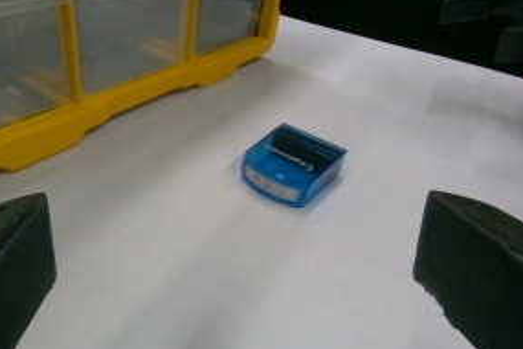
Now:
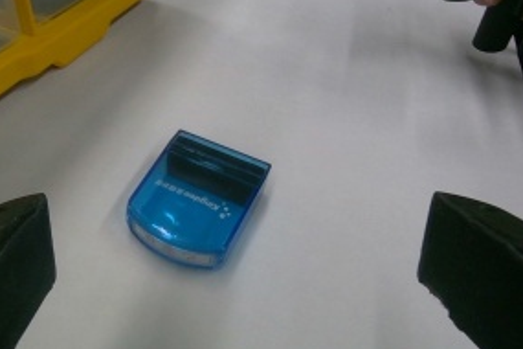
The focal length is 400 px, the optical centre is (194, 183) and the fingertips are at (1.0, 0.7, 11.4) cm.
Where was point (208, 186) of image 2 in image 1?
[300, 154]
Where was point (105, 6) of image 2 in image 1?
[238, 53]
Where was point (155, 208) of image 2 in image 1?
[262, 159]
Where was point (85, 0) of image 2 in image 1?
[224, 48]
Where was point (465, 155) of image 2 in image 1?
[518, 184]
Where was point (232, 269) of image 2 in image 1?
[309, 209]
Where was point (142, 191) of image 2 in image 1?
[255, 149]
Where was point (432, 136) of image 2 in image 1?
[489, 168]
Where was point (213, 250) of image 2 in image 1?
[299, 186]
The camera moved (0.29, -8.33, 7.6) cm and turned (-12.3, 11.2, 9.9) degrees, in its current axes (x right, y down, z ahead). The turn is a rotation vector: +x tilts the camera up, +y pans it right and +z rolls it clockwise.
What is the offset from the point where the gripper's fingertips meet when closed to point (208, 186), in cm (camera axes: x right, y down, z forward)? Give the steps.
In image 1: (300, 154)
Lens distortion: small
With the camera's turn undone = (300, 154) rotated by (12.3, -11.2, -9.9) degrees = (208, 56)
Disparity in y = 56 - 186 = -130 px
Pixels from centre = 56 - 183 = -127 px
Depth = (focal length · move down - pixels from centre · move ahead) / disparity = (400 · (-8.33) - (-127) · 7.6) / (-130) = (-3332 - (-965.2)) / (-130) = -2366.8 / (-130) = 18.2 cm
Right of the camera = (x - centre x) · depth / focal length = (208 - 194) · 18.2 / 400 = 0.6 cm
Down from the camera = (y - centre y) · depth / focal length = (186 - 183) · 18.2 / 400 = 0.1 cm
From the fingertips = (right, down, depth) - fingertips = (0.6, 0.1, 18.2) - (1.0, 0.7, 11.4) = (-0.4, -0.6, 6.8) cm
Would the fingertips close on that exact spot? no
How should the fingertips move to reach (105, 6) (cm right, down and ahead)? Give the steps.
In image 1: (238, 53)
Lens distortion: small
With the camera's turn undone = (238, 53) rotated by (12.3, -11.2, -9.9) degrees = (127, -51)
Disparity in y = -51 - 6 = -57 px
Pixels from centre = -51 - 183 = -234 px
Depth = (focal length · move down - pixels from centre · move ahead) / disparity = (400 · (-8.33) - (-234) · 7.6) / (-57) = (-3332 - (-1778.4)) / (-57) = -1553.6 / (-57) = 27.3 cm
Right of the camera ≈ -6.1 cm
Down from the camera ≈ -12.2 cm
From the fingertips = (right, down, depth) - fingertips = (-6.1, -12.2, 27.3) - (1.0, 0.7, 11.4) = (-7.1, -12.9, 15.9) cm
Would the fingertips close on that exact spot? no
